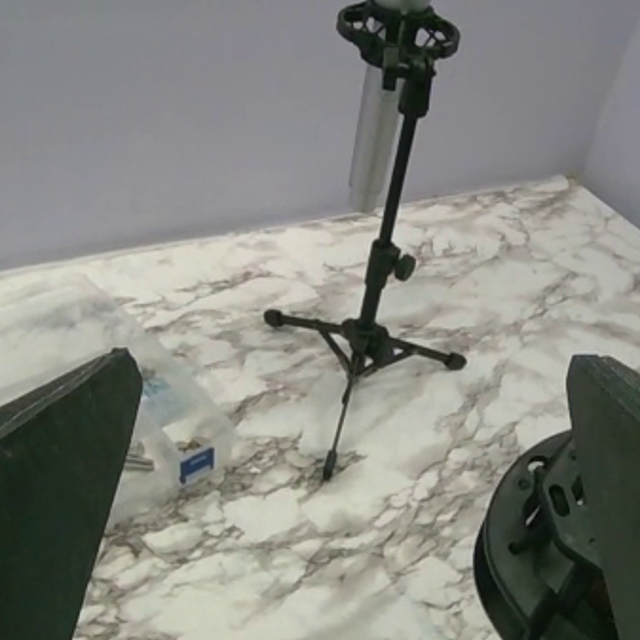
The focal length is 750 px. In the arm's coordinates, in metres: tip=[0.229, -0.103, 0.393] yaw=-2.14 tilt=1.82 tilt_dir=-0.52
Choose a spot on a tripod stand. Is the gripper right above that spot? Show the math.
Tripod stand: pixel (386, 35)
Where the gripper would land: below the image
Gap right in the image ~ 0.015 m
Gap up in the image ~ 0.438 m
Image right, in the arm's axes = (cos(yaw), sin(yaw)) = (cos(-2.14), sin(-2.14)) = (-0.539, -0.842)
Image up, in the arm's axes = (-sin(yaw), cos(yaw)) = (0.842, -0.539)
Move = gap right * image right + gap up * image up = 0.015 * (-0.539, -0.842) + 0.438 * (0.842, -0.539) = (0.361, -0.249) m
New position = tip + move = (0.229, -0.103) + (0.361, -0.249) = (0.590, -0.352) m
Length of the move = sqrt(0.361**2 + (-0.249)**2) = 0.439 m
Lined up (within 0.02 m)? 0.439 >= 0.02, so no
